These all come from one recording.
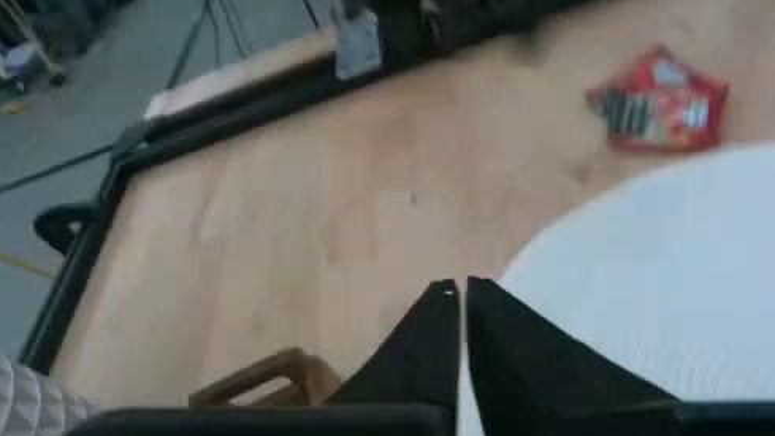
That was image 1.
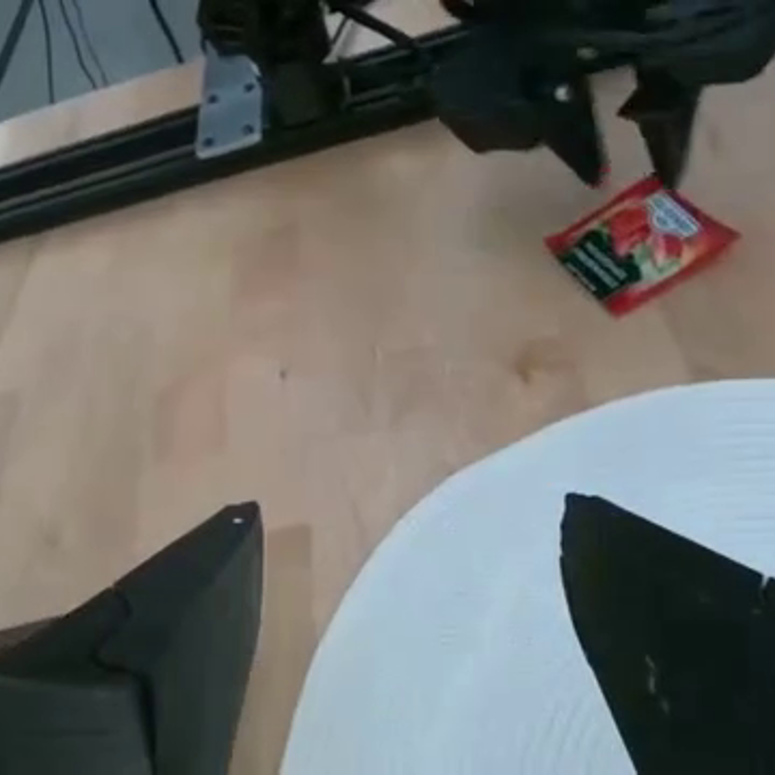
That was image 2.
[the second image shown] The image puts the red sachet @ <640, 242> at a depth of 360 mm.
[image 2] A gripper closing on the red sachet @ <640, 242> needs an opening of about 74 mm.
